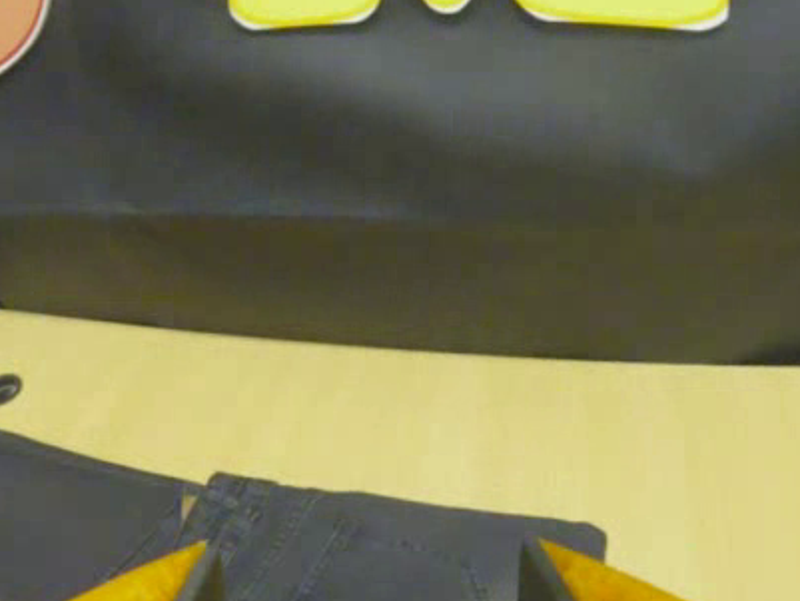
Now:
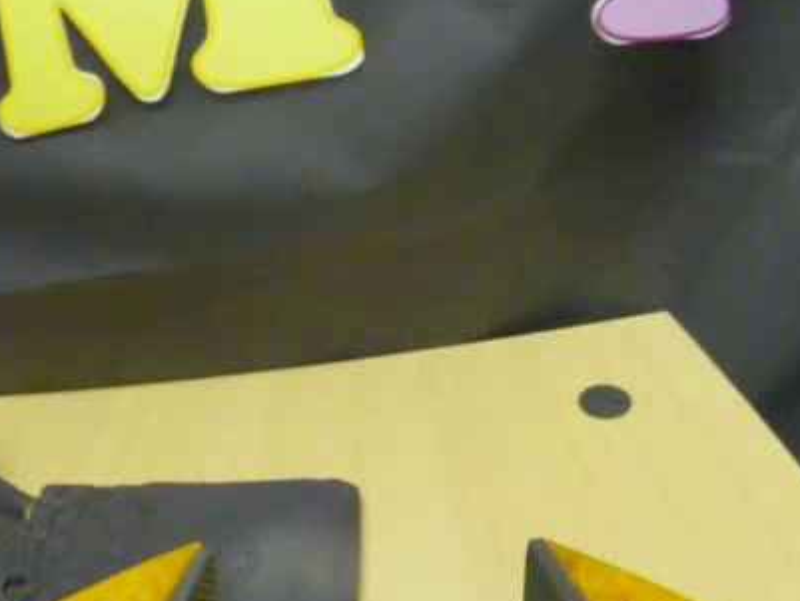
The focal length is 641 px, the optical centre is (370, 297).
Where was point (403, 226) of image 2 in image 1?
[715, 226]
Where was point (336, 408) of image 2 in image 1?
[573, 417]
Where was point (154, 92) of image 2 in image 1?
[452, 2]
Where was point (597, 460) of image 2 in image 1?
out of view
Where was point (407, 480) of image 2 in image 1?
[653, 521]
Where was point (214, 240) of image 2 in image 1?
[490, 200]
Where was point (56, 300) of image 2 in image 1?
[264, 237]
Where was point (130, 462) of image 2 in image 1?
[318, 445]
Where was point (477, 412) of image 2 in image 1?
[733, 456]
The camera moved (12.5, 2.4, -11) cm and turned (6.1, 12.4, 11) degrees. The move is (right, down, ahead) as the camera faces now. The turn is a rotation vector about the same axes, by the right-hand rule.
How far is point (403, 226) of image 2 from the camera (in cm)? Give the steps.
In image 1: (715, 226)
Lens distortion: too large to triangulate
Depth ~ 61.7 cm
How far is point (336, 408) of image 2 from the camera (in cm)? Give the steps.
In image 1: (573, 417)
Lens distortion: too large to triangulate
Depth ~ 65.8 cm
